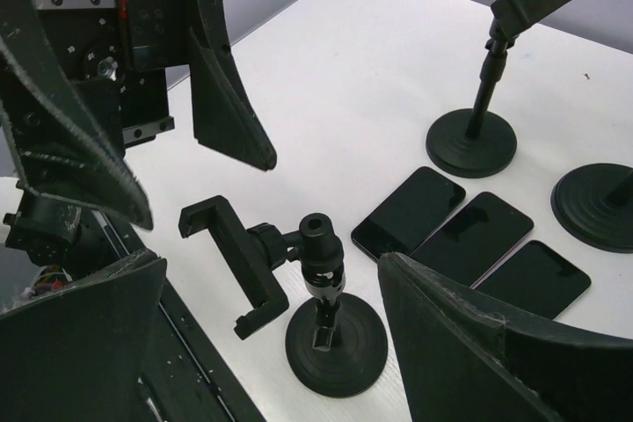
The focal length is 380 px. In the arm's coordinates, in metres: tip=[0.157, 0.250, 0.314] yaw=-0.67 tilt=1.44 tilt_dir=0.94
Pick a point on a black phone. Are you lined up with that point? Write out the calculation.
Black phone: at (536, 281)
Where the gripper would land if it went straight down: (323, 348)
Gap right in the image ≈ 0.217 m
Gap up in the image ≈ 0.087 m
Image right, in the arm's axes = (cos(yaw), sin(yaw)) = (cos(-0.67), sin(-0.67)) = (0.784, -0.621)
Image up, in the arm's axes = (-sin(yaw), cos(yaw)) = (0.621, 0.784)
Move = gap right · image right + gap up · image up = 0.217 · (0.784, -0.621) + 0.087 · (0.621, 0.784) = (0.224, -0.067) m
New position = tip + move = (0.157, 0.250) + (0.224, -0.067) = (0.381, 0.183) m
Length of the move = √(0.224² + (-0.067)²) = 0.234 m
Lined up (within 0.02 m)? 0.234 ≥ 0.02, so no
